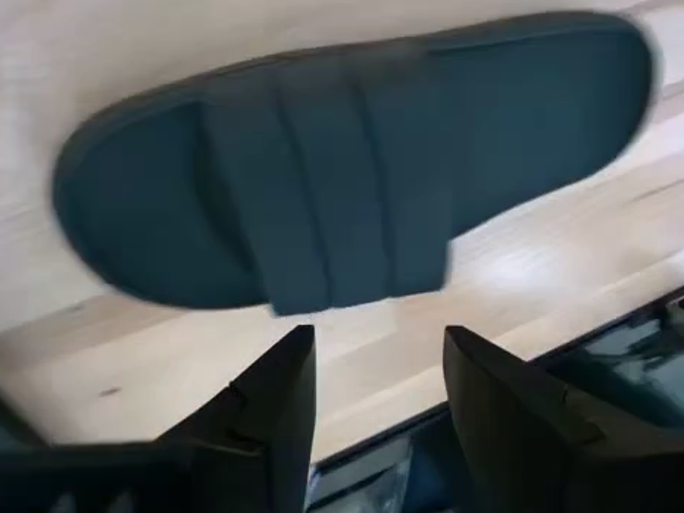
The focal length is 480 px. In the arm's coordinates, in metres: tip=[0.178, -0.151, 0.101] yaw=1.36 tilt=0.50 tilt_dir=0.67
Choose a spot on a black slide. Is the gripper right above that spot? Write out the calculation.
Black slide: pixel (349, 175)
Spot straight below the gripper: (288, 201)
Error right in the picture ≈ 0.021 m
Error up in the picture ≈ 0.007 m
Picture right, in the arm's axes = (cos(yaw), sin(yaw)) = (cos(1.36), sin(1.36)) = (0.209, 0.978)
Picture up, in the arm's axes = (-sin(yaw), cos(yaw)) = (-0.978, 0.209)
Move = error right × picture right + error up × picture up = 0.021 × (0.209, 0.978) + 0.007 × (-0.978, 0.209) = (-0.002, 0.022) m
New position = tip + move = (0.178, -0.151) + (-0.002, 0.022) = (0.176, -0.129) m
Length of the move = √((-0.002)² + 0.022²) = 0.022 m
Lined up (within 0.02 m)? 0.022 ≥ 0.02, so no
